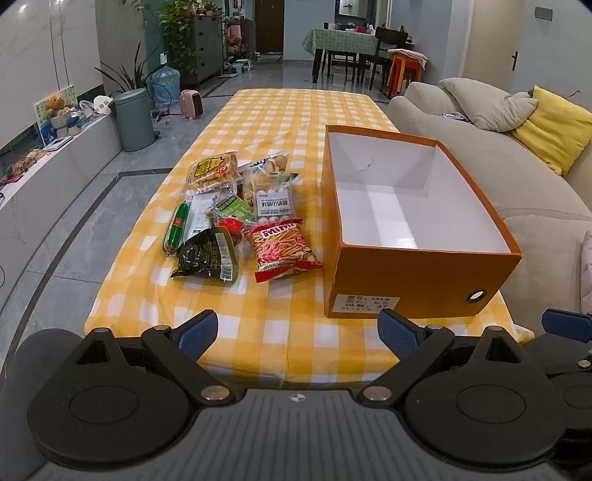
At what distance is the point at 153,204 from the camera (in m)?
0.449

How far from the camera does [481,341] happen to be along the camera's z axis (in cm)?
7.5

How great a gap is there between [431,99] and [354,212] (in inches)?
39.88

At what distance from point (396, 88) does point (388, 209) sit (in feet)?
9.056

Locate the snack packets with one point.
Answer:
[236,214]

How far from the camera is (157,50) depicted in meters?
1.961

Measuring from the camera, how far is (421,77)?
241.2 centimetres

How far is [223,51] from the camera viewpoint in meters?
3.388

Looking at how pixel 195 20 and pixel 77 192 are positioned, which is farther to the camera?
pixel 195 20

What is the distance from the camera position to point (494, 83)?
1934 mm

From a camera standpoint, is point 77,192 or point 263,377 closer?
point 263,377

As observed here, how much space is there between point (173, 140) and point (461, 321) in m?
1.862

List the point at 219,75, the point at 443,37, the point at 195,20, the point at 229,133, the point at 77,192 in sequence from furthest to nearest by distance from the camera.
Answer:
the point at 219,75
the point at 195,20
the point at 443,37
the point at 77,192
the point at 229,133

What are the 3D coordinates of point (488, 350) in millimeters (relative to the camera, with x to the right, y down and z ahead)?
(64, 35, 71)

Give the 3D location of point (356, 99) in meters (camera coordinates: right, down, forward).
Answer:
(0.238, -0.593, 0.990)

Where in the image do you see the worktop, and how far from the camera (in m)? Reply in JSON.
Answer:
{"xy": [281, 110], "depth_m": 0.826}

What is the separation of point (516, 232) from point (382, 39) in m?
3.107

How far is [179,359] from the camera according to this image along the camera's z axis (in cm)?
7.2

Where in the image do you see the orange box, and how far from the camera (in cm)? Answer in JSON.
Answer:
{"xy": [414, 273], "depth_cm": 24.4}

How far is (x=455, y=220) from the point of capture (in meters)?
0.380
